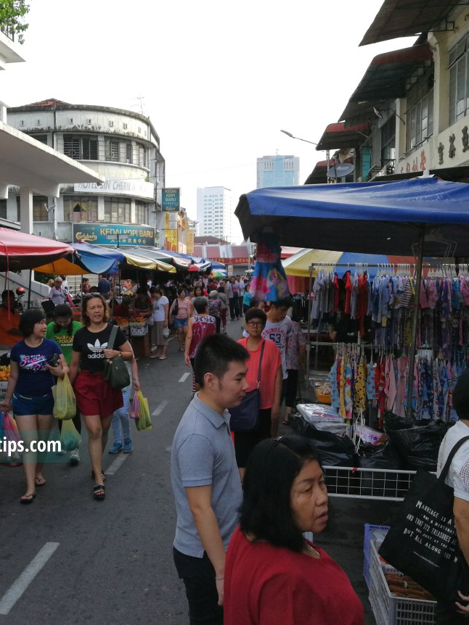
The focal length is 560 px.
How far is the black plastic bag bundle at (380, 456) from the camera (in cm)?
409.4
